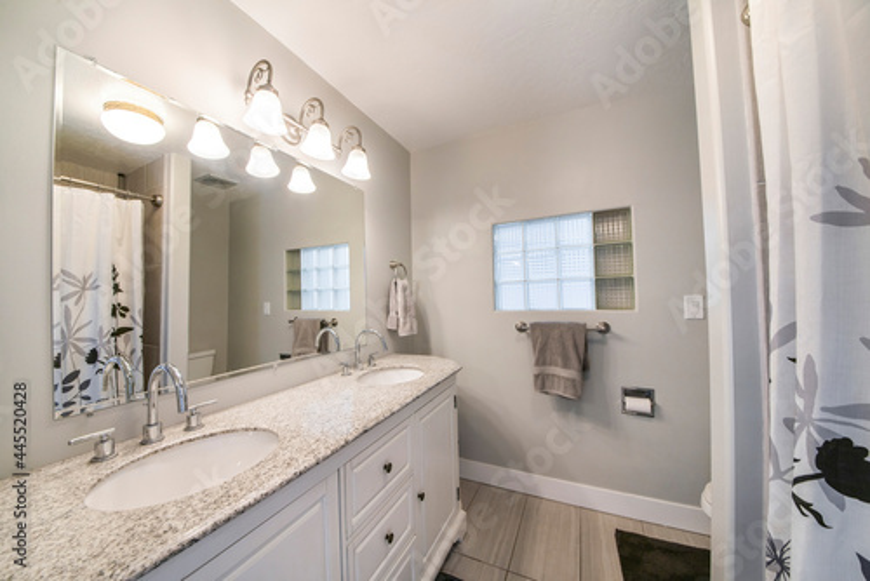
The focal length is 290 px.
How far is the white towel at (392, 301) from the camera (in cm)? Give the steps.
Opposite edges: (392, 278), (392, 331)
Physical size ≈ 35.4 cm
Apparent size = 331 - 278 = 53 px
Distance = focal length × physical size / apparent size = 290 × 35.4 / 53 = 193.7 cm
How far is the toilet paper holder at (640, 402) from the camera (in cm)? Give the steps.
Opposite edges: (621, 402), (655, 402)
Physical size ≈ 19.0 cm
Apparent size = 655 - 621 = 34 px
Distance = focal length × physical size / apparent size = 290 × 19.0 / 34 = 162.1 cm
